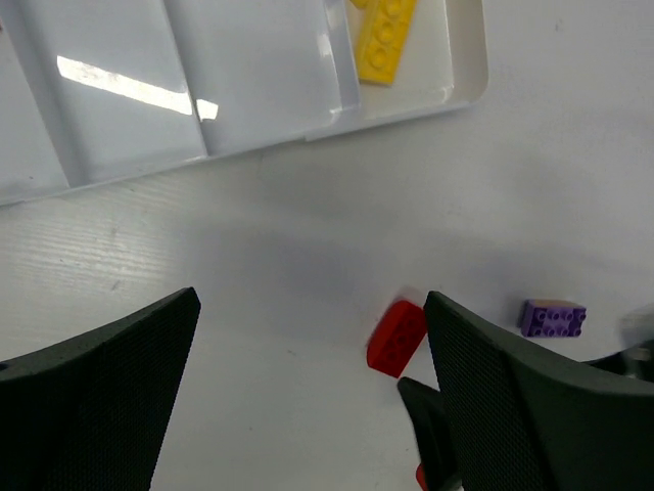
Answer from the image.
The sideways correction needed to align the end effector with the yellow lego at (386, 20) is 43 mm right.
The along-axis distance from the fingertips to the yellow lego at (386, 20) works out to 195 mm.
The gap between the jaw tips and the purple lego at (546, 317) is about 304 mm.
Along the camera's viewing axis, the red lego at (399, 335) is 328 mm out.
The horizontal offset in the image from the tool tip to the red lego at (399, 335) is 65 mm right.
